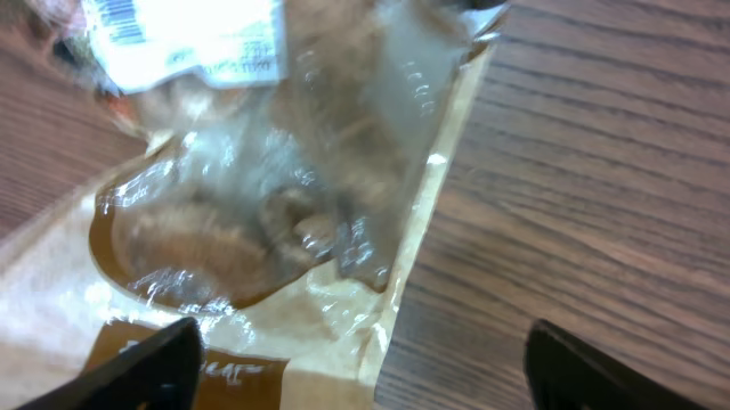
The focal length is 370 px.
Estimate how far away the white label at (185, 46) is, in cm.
13.8
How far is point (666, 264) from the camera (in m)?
0.15
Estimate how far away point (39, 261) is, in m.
0.16
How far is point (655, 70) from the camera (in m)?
0.13
